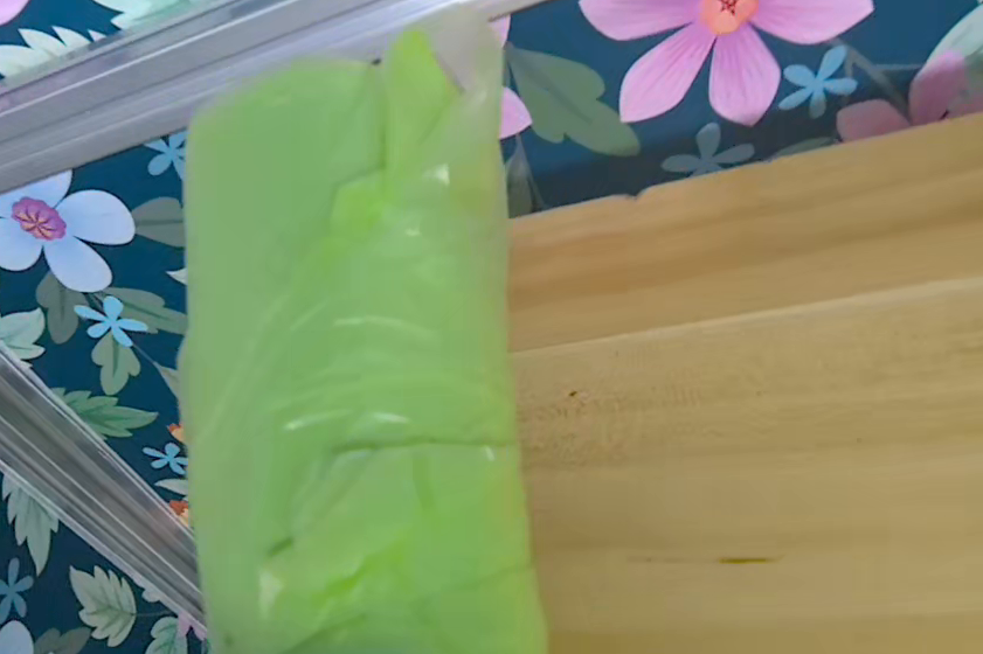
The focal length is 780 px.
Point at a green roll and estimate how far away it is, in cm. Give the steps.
Position in the image: (359, 501)
Edge pixels: (200, 556), (527, 538)
Apparent span = √((527 − 200)² + (556 − 538)²) = 327 px
Actual span ≈ 3.7 cm
Depth = focal length × actual span / apparent span = 780 × 3.7 / 327 = 8.8 cm
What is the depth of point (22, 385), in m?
0.463
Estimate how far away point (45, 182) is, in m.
0.366
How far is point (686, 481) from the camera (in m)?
0.168
